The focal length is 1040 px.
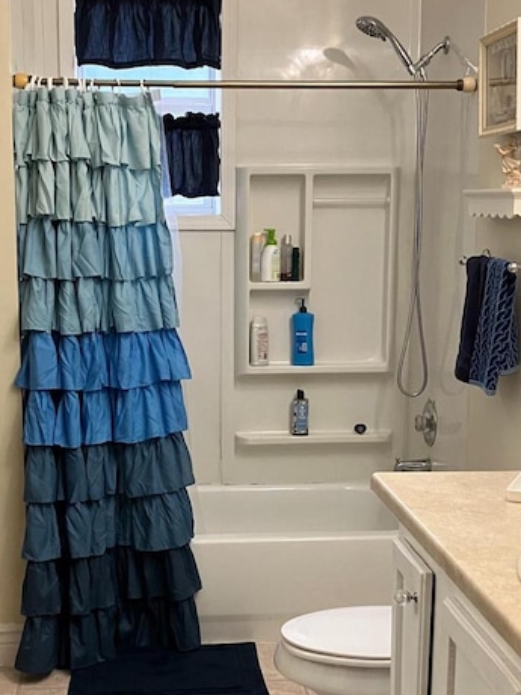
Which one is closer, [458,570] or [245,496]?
[458,570]

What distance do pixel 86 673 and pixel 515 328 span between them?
1.73m

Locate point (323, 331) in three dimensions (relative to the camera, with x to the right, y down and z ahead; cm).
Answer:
(25, -6, 422)

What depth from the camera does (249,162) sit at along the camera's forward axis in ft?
13.4

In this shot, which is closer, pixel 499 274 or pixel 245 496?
pixel 499 274

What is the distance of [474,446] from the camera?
3.44 meters

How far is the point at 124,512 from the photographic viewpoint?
3386mm

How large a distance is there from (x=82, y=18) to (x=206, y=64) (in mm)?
490

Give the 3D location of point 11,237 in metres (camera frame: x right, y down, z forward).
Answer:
(-0.78, -0.34, 3.25)

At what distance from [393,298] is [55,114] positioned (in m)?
1.62

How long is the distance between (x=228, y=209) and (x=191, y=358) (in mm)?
603

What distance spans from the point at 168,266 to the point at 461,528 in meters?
1.69

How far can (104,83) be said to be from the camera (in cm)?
334

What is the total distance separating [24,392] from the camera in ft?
10.8

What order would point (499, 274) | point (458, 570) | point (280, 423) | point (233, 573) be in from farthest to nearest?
point (280, 423) → point (233, 573) → point (499, 274) → point (458, 570)

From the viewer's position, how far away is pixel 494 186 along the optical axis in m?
3.29

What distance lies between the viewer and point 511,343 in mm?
2965

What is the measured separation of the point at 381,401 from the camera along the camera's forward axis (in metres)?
4.27

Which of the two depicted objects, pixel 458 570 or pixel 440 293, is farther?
pixel 440 293

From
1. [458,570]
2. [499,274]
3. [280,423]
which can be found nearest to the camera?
[458,570]

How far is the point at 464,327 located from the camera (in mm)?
3167

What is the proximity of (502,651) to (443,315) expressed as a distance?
2.46 metres

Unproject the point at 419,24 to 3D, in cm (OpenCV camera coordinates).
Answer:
(60, -123, 410)
